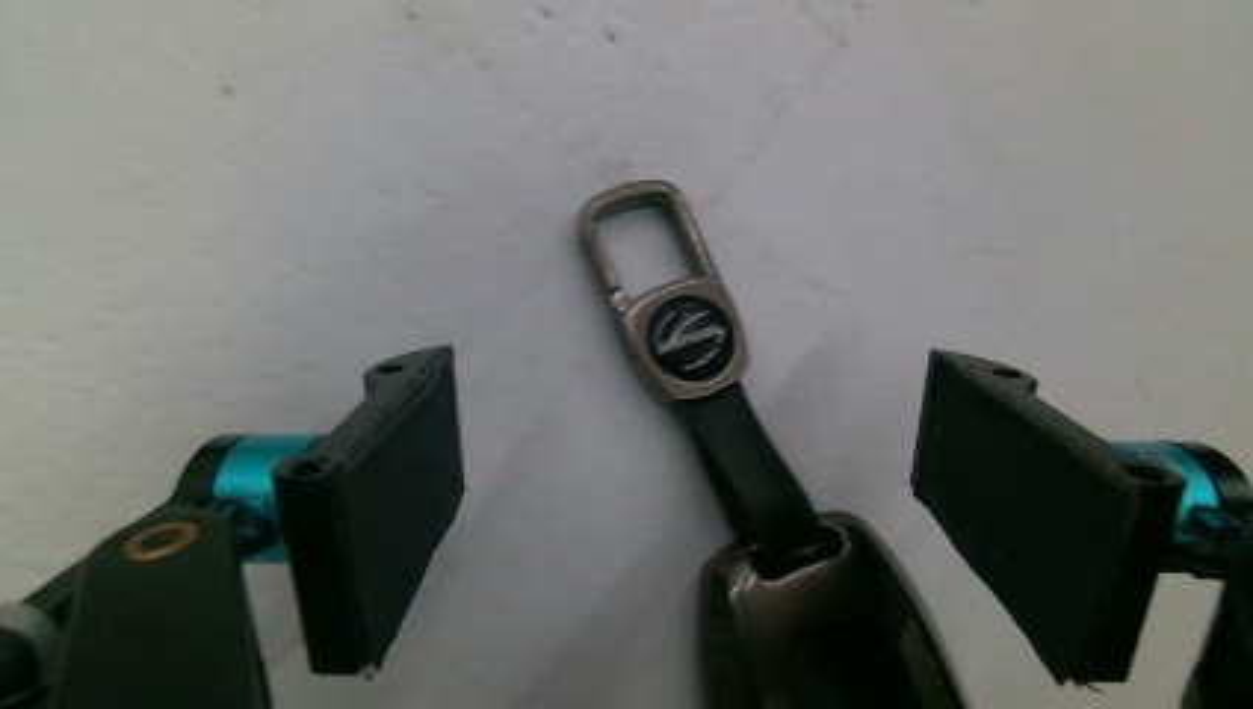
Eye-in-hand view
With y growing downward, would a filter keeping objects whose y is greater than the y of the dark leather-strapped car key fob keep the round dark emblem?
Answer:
No
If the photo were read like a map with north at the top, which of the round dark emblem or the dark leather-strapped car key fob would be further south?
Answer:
The dark leather-strapped car key fob
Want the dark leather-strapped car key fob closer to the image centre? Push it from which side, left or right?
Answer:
Right
